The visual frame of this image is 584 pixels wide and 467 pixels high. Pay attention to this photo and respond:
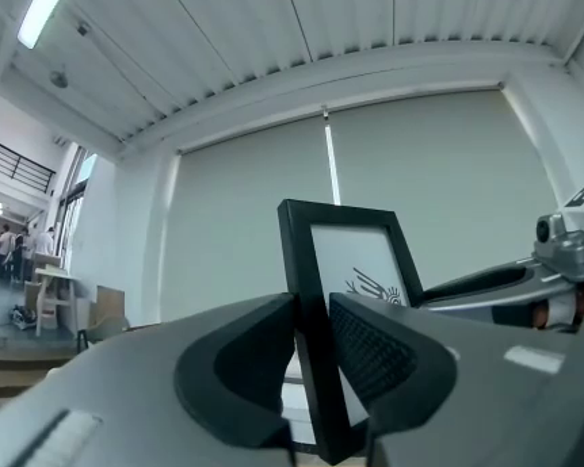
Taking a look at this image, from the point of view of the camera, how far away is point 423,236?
1.196 metres

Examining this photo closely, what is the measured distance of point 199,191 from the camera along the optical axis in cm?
194.4

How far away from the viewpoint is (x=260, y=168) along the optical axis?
1.733 meters

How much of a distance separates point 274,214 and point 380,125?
1.141 meters

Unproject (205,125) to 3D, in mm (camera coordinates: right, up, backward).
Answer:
(-945, 1106, -1904)

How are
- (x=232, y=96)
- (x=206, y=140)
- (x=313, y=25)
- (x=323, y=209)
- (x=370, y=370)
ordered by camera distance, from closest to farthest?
(x=370, y=370) → (x=323, y=209) → (x=313, y=25) → (x=232, y=96) → (x=206, y=140)

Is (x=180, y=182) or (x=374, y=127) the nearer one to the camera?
(x=374, y=127)

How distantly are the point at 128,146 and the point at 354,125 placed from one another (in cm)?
286.2

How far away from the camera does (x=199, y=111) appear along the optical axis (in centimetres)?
180.1

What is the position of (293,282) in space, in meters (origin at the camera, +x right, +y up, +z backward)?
(0.001, -0.029, -0.121)

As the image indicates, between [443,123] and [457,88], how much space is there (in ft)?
1.538

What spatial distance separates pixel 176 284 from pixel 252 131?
1.638 m

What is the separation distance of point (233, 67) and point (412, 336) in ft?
7.029

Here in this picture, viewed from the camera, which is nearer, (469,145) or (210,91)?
(469,145)

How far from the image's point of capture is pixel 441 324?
0.207 feet

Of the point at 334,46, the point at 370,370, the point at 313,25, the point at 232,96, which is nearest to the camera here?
the point at 370,370

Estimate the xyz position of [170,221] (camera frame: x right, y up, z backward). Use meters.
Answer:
(-1.278, 0.094, -2.023)

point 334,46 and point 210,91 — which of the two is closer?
point 334,46

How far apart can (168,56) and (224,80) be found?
1.856 feet

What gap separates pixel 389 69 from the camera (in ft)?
4.133

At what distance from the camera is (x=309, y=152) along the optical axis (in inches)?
62.83

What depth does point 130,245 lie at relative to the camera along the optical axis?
191.3 cm

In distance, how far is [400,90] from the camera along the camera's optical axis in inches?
51.61
